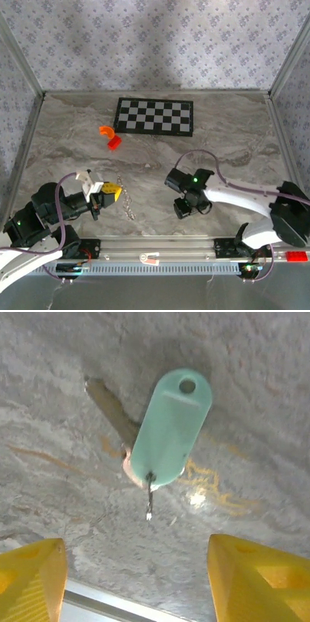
- What distance along the pointing axis separates the jaws from the key at (171, 434) in millimeters? Just the number.
= 37
- Determine the vertical component, in the gripper camera image, of the key at (171, 434)'s offset from the gripper's pointing line. (in millimeters) Just the number. Use signs: + is up.
= 23
- By how much, and which way, is the key at (171, 434) off to the side of the gripper in millimeters? Just the number. Count right as positive.
= 14
